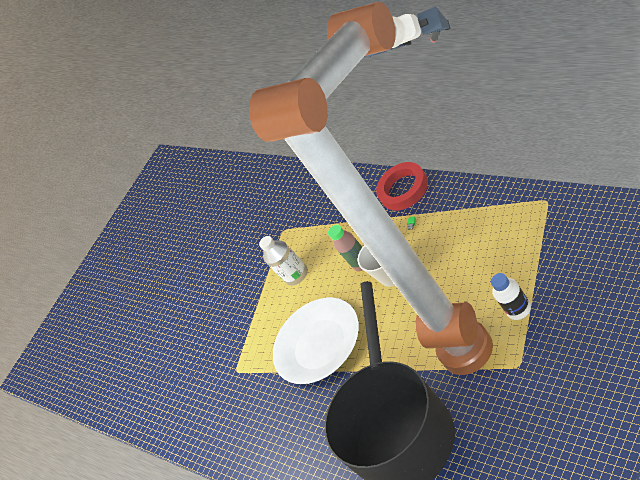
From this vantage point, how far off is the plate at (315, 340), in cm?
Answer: 202 cm.
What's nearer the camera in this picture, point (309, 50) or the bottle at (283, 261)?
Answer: The bottle at (283, 261).
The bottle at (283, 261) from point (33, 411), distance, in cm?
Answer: 172 cm.
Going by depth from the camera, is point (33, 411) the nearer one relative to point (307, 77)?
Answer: No.
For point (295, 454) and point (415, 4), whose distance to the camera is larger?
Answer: Point (415, 4).
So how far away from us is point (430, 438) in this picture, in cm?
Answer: 165 cm.
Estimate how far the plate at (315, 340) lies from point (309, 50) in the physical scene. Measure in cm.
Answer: 208 cm.
